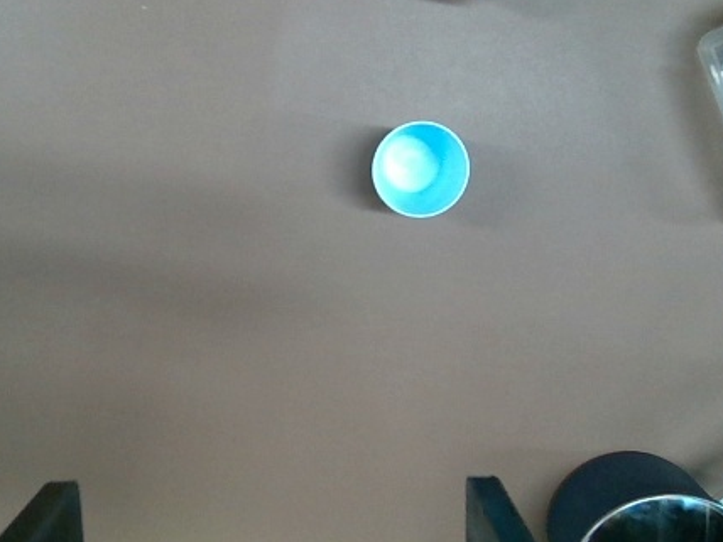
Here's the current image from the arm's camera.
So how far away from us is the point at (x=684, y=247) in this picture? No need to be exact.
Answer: Around 0.63 metres.
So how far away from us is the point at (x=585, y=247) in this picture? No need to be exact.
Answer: Around 0.63 metres.
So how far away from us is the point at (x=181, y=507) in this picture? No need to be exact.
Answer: Around 0.68 metres.
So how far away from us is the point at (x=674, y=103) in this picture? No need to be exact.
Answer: Around 0.60 metres.
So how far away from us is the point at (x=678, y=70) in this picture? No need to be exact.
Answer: Around 0.59 metres.
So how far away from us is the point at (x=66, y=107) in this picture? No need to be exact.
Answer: Around 0.58 metres.
